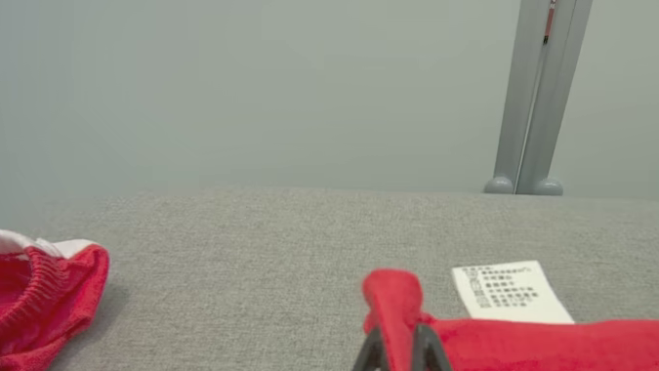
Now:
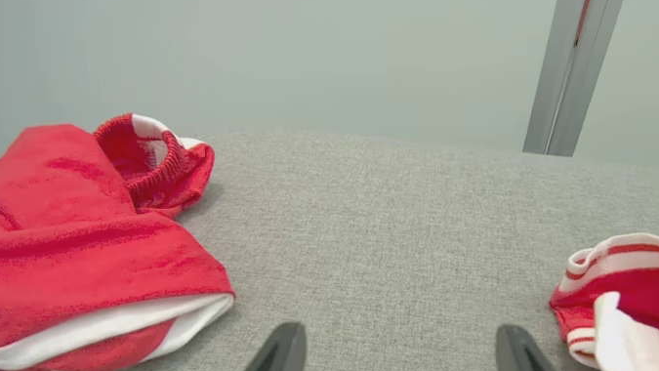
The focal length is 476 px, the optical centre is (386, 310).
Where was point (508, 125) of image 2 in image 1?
[475, 146]
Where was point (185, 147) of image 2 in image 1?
[65, 258]
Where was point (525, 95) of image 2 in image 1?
[492, 113]
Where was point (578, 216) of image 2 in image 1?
[577, 297]
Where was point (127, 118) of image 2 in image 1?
out of view
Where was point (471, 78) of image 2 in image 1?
[431, 99]
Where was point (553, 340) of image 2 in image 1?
out of view
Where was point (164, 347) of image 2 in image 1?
out of view
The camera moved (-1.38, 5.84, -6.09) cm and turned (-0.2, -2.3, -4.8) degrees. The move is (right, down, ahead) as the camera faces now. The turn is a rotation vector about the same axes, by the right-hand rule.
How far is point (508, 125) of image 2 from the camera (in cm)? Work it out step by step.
Same point in image 1: (475, 146)
Lens distortion: small
With the camera's turn undone = (475, 146) rotated by (0.2, 2.3, 4.8) degrees = (509, 152)
Parallax in y = 152 − 125 = 27 px
Pixels from centre = 152 − 310 = -158 px
Depth = (focal length × move down − pixels from centre × move ahead) ÷ parallax = (476 × 5.84 − (-158) × (-6.09)) ÷ 27 = (2779.84 − 962.22) ÷ 27 = 1817.62 ÷ 27 = 67.3 cm
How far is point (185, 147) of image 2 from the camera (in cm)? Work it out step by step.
Same point in image 1: (65, 258)
Lens distortion: small
With the camera's turn undone = (65, 258) rotated by (0.2, 2.3, 4.8) degrees = (97, 232)
Parallax in x = 97 − 185 = -88 px
Pixels from centre = 97 − 386 = -289 px
Depth = (focal length × move right − pixels from centre × move ahead) ÷ parallax = (476 × (-1.38) − (-289) × (-6.09)) ÷ (-88) = (-656.88 − 1760.01) ÷ (-88) = -2416.89 ÷ (-88) = 27.5 cm
